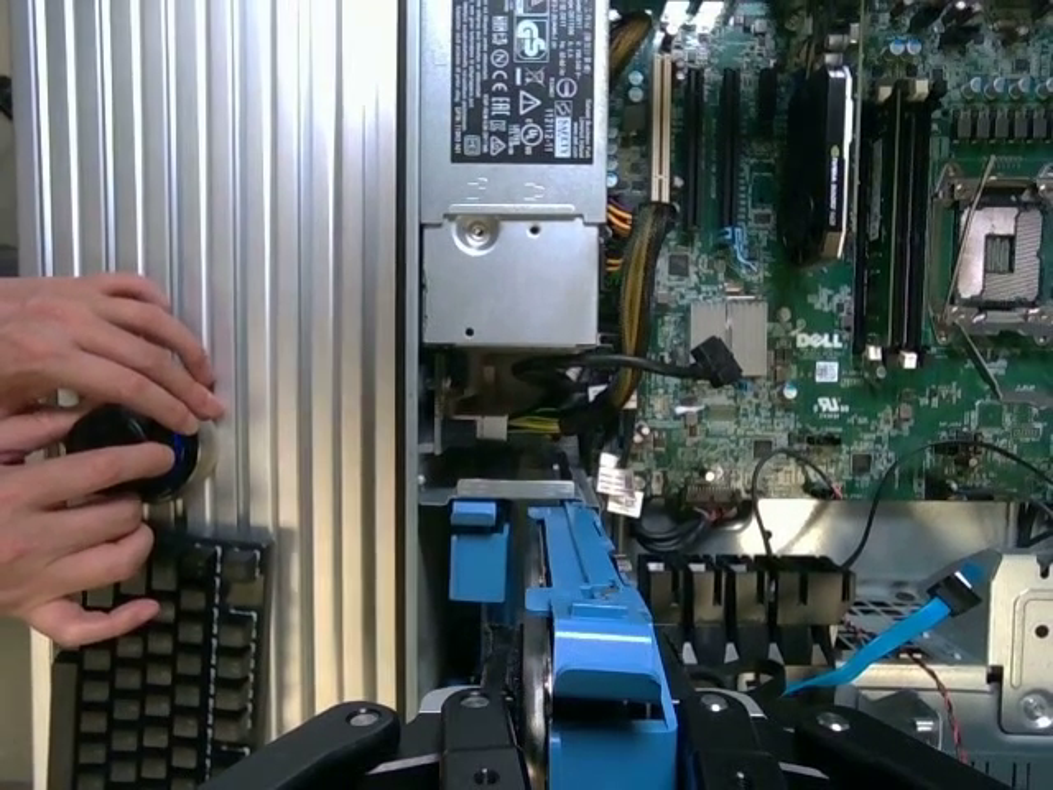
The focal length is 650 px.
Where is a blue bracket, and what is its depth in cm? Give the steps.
Pixel: (481, 535)
Edge pixels: (478, 601), (480, 501)
Span in pixels = √((480 − 478)² + (601 − 501)²) = 100 px
Real span ≈ 4.0 cm
Depth = focal length × real span / span in pixels = 650 × 4.0 / 100 = 26.0 cm
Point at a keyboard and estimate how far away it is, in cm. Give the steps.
Pixel: (155, 706)
Edge pixels: (57, 659), (264, 666)
Span in pixels = √((264 − 57)² + (666 − 659)²) = 207 px
Real span ≈ 12.1 cm
Depth = focal length × real span / span in pixels = 650 × 12.1 / 207 = 38.0 cm
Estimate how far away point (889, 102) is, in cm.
35.2
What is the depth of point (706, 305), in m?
0.38
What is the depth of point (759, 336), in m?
0.37
